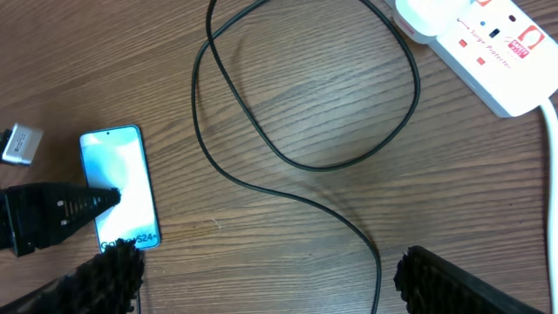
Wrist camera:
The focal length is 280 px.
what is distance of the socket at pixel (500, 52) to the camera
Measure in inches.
I'd say 9.6 inches.
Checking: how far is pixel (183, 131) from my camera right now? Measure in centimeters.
Somewhere near 34.9 centimeters.
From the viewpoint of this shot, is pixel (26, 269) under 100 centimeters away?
Yes.
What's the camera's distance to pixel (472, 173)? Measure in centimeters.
Somewhere near 28.0 centimeters.
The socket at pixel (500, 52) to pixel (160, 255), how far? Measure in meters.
Best guess: 0.431 meters.
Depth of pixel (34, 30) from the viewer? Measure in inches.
Close to 15.4 inches.
